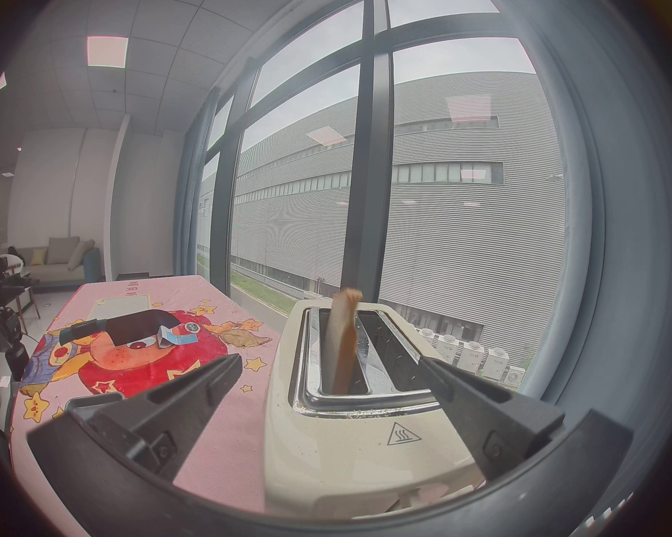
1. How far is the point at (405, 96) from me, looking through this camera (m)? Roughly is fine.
0.52 m
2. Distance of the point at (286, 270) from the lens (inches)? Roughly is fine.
38 in
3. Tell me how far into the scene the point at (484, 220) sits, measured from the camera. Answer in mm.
421 mm
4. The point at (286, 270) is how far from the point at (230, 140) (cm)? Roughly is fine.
140 cm
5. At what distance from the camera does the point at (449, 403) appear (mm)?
66 mm
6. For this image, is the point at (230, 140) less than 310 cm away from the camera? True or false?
True
